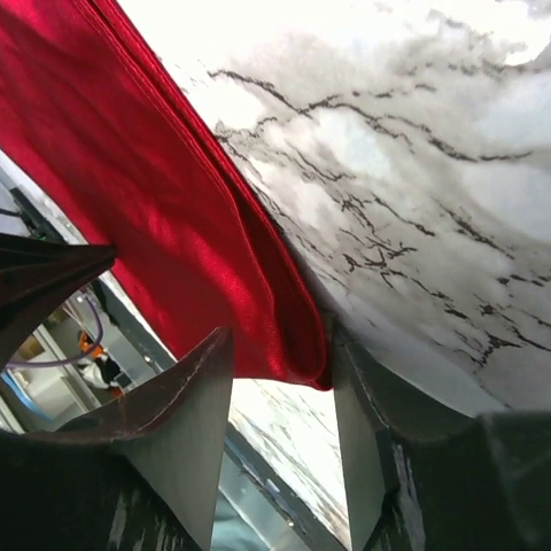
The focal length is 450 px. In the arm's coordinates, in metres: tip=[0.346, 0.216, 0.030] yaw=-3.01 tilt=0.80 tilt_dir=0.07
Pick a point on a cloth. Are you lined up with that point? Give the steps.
Cloth: pixel (79, 102)
Going straight down, the gripper lands at: (299, 323)
Offset right in the image ≈ -0.138 m
Offset up in the image ≈ 0.031 m
Image right, in the arm's axes = (cos(yaw), sin(yaw)) = (cos(-3.01), sin(-3.01)) = (-0.991, -0.131)
Image up, in the arm's axes = (-sin(yaw), cos(yaw)) = (0.131, -0.991)
Move = offset right × image right + offset up × image up = -0.138 × (-0.991, -0.131) + 0.031 × (0.131, -0.991) = (0.141, -0.013) m
Goal = tip + move = (0.346, 0.216) + (0.141, -0.013) = (0.487, 0.203) m
Length of the move = √(0.141² + (-0.013)²) = 0.142 m
Lined up (within 0.02 m)? 0.142 ≥ 0.02, so no
